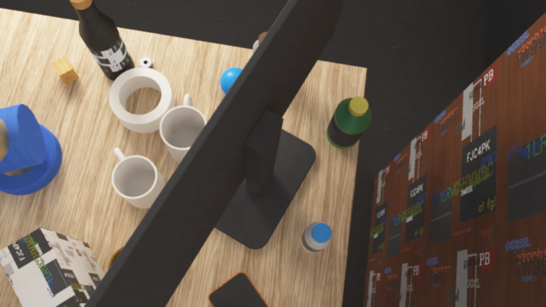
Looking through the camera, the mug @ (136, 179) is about 854 millimeters away.
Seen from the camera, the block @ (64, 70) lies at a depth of 873 millimeters.
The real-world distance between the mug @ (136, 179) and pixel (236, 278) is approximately 249 millimeters.
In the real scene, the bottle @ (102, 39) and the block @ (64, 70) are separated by 146 millimeters, point to point.
